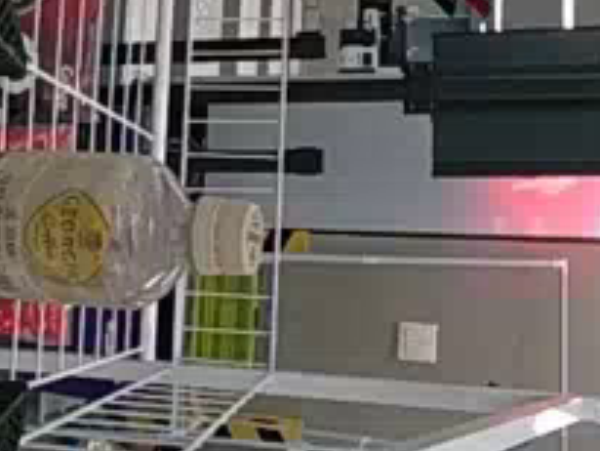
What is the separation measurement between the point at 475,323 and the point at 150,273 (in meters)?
1.890

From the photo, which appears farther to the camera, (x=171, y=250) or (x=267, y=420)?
(x=267, y=420)

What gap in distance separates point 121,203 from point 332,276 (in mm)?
1883

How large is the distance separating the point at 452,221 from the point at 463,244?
0.278 feet

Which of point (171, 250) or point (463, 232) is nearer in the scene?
point (171, 250)

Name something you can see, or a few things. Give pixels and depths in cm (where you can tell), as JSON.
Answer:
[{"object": "clear bottle", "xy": [71, 229]}, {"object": "cream cap", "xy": [229, 235], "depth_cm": 23.9}]

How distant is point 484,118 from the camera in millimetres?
1406

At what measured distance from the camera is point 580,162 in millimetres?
1434

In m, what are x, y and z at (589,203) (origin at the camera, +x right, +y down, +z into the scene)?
(0.911, -0.069, 2.035)

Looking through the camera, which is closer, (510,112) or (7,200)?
(7,200)

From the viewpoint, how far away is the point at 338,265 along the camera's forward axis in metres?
2.096

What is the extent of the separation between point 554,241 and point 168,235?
78.24 inches

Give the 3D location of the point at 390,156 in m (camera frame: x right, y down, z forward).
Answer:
(0.301, -0.231, 2.149)

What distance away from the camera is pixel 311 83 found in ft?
4.624

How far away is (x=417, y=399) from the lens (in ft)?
1.466

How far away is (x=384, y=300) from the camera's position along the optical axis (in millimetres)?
2065

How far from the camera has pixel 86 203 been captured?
0.756 ft

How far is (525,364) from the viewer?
6.474 feet
